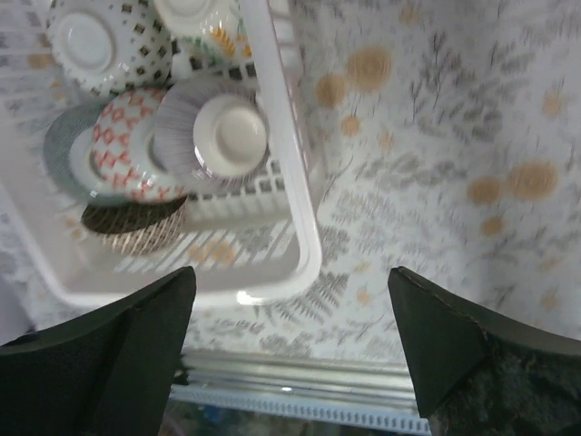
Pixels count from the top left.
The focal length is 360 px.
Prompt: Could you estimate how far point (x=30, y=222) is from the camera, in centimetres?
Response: Close to 35.5 centimeters.

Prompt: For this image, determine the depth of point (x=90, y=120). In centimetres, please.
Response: Estimated at 34.8 centimeters.

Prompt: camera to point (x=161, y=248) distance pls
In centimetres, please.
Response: I'd say 38.2 centimeters.

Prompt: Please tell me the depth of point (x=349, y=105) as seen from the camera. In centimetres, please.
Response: It's roughly 34.6 centimeters from the lens.

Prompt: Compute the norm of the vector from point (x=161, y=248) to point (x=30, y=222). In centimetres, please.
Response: Around 12.9 centimeters, point to point.

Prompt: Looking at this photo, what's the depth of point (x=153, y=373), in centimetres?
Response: About 10.7 centimeters.

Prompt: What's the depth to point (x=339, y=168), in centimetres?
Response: Roughly 37.8 centimeters from the viewpoint.

